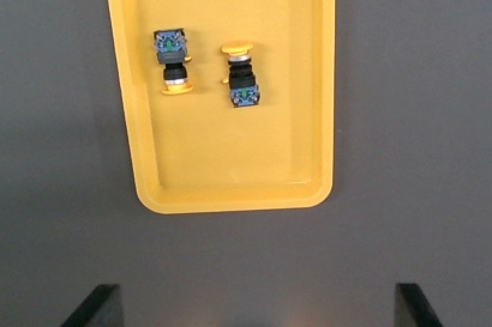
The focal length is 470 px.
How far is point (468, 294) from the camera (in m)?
0.742
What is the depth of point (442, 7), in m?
0.586
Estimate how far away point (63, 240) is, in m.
0.675
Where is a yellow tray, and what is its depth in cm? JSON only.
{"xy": [229, 161], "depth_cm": 64.3}
